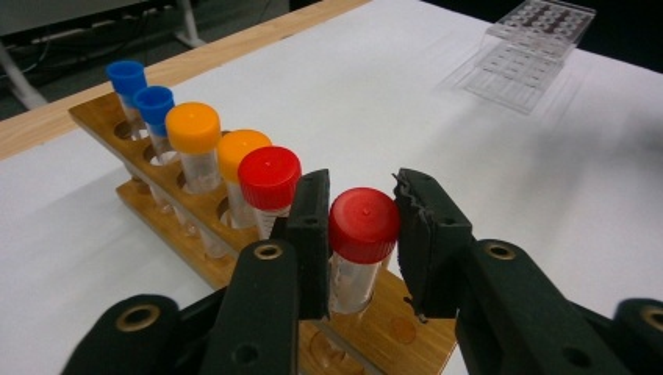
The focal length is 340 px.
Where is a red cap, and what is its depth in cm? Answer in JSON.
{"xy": [365, 219], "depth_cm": 8.8}
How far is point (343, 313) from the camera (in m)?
0.125
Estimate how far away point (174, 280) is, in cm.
22.2
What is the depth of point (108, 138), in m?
0.187
